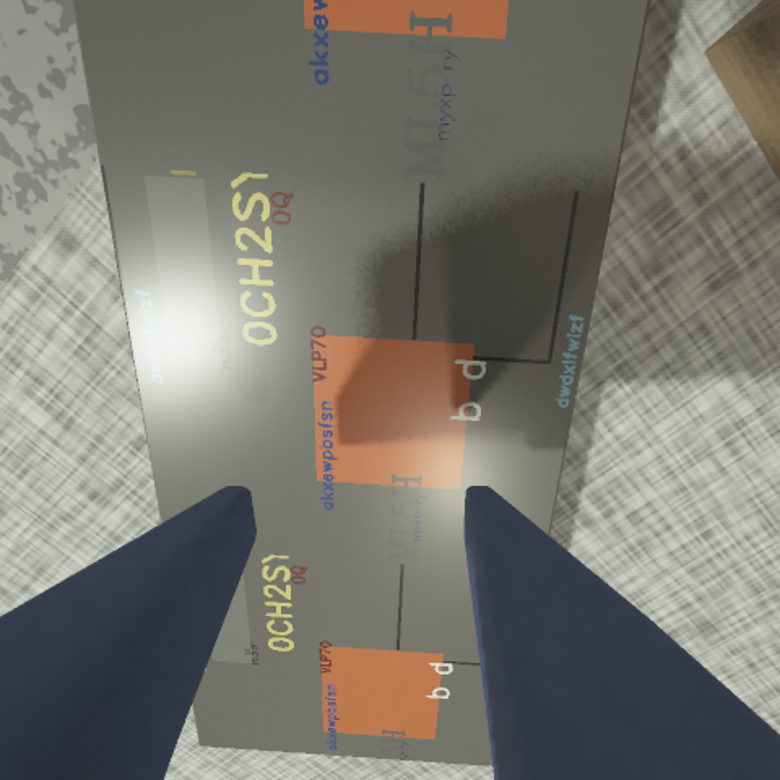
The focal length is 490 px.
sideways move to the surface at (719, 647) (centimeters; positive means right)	11.2
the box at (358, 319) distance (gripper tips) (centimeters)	3.9
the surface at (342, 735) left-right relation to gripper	left
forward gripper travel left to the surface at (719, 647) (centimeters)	4.4
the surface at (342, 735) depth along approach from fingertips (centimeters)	2.3
